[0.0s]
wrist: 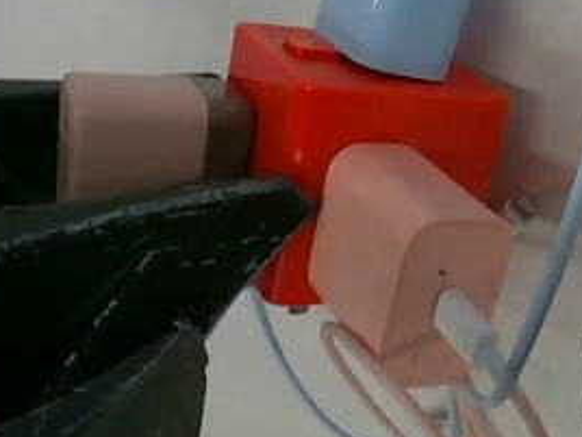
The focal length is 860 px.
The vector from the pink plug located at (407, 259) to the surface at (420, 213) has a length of 10 mm.
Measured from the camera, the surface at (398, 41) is 205 mm away.
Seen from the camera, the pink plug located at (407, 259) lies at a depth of 170 mm.
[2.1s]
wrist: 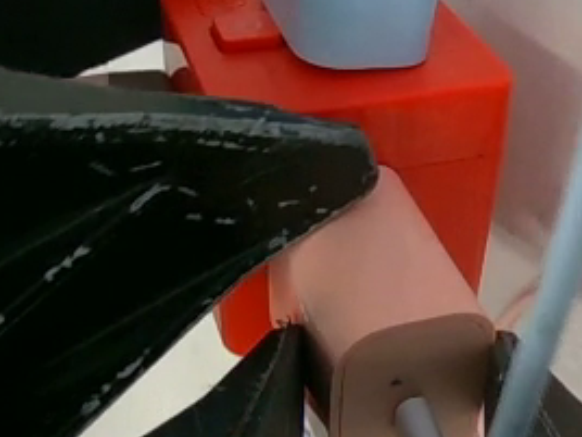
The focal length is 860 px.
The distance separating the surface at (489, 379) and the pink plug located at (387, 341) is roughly 18 mm.
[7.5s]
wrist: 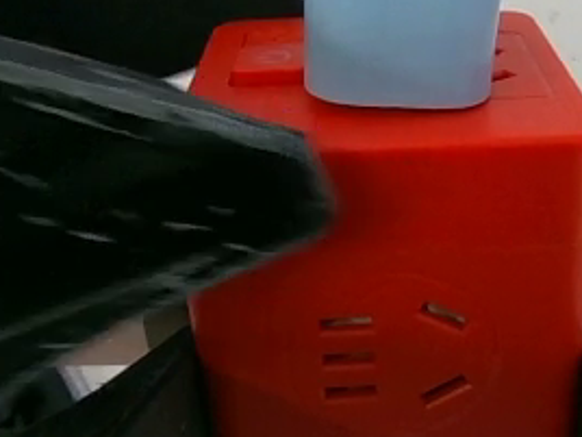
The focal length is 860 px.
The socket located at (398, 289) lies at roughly 119 mm from the camera.
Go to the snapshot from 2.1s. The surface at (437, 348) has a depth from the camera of 128 mm.
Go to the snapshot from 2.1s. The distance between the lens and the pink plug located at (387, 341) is 125 mm.
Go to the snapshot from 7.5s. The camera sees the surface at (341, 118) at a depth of 116 mm.
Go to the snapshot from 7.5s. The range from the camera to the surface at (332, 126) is 114 mm.
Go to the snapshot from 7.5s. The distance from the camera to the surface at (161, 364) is 126 mm.
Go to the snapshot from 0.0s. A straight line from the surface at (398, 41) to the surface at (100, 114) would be 73 mm long.
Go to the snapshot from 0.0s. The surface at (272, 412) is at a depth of 376 mm.
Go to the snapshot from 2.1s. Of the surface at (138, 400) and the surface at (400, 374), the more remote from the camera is the surface at (138, 400).
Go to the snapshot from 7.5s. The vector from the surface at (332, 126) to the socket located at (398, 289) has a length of 24 mm.
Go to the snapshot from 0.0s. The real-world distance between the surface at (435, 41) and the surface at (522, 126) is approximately 44 mm.
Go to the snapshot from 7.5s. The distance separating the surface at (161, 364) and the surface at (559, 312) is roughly 58 mm.
